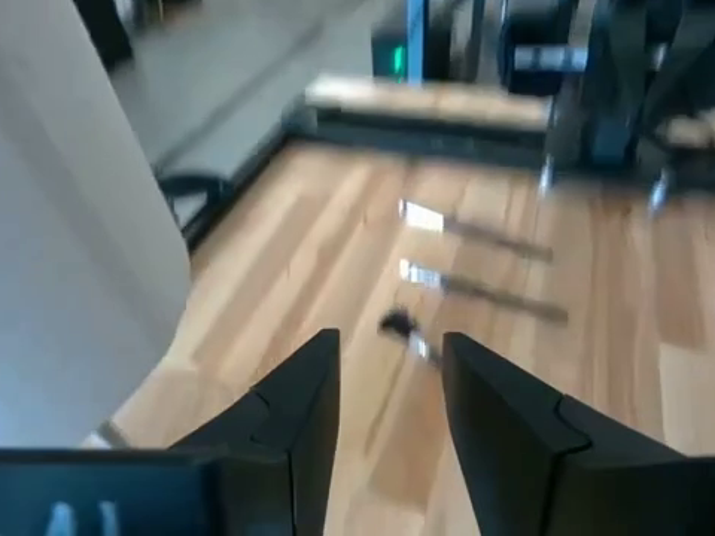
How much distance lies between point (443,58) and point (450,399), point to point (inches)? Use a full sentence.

As the crow flies, point (443,58) to point (450,399) is 71.7 inches.

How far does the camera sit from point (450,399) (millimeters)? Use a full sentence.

The camera sees point (450,399) at a depth of 98 millimeters.

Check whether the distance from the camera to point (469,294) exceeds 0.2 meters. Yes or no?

Yes

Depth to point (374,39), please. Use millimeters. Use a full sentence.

In this image, the depth of point (374,39) is roughly 1785 millimeters.

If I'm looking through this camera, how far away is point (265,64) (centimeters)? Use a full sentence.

From the viewpoint of this photo, point (265,64) is 302.1 centimeters away.

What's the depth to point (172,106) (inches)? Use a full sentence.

In camera coordinates, point (172,106) has a depth of 108.0 inches.

